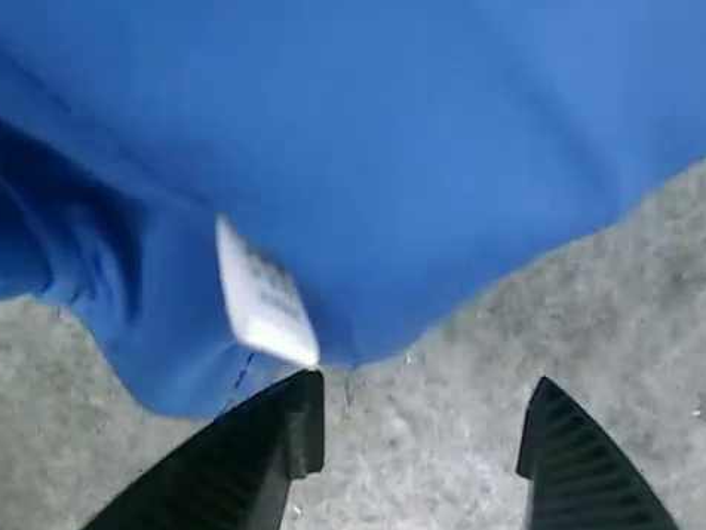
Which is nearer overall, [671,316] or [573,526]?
[573,526]

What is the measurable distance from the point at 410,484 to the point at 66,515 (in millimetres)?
99

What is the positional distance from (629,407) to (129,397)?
131 millimetres

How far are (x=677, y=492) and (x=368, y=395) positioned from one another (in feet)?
0.301

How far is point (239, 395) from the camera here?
17.5 centimetres

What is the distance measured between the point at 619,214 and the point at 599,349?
37 mm

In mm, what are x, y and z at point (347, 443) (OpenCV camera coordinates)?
(-1, 48, 180)

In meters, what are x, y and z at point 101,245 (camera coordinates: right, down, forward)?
(-0.055, -0.004, 0.149)

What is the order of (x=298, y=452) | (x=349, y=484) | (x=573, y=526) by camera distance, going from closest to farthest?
(x=573, y=526), (x=298, y=452), (x=349, y=484)

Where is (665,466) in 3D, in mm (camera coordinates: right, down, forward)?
(86, 55, 181)

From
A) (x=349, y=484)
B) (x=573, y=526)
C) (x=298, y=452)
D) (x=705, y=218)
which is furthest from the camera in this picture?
(x=349, y=484)

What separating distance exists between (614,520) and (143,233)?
0.112 m

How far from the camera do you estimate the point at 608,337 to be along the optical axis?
16.6 centimetres

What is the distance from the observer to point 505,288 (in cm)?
16.2

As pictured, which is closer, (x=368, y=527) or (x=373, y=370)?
(x=373, y=370)

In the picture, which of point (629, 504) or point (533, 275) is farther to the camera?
point (533, 275)

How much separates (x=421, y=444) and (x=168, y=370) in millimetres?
70

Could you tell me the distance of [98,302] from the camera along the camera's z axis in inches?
6.14

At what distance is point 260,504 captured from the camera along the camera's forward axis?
98 millimetres

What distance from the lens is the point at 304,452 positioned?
119mm

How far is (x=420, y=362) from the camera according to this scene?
17.0cm

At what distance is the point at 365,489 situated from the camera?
7.34 inches

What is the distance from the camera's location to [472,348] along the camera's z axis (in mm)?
168
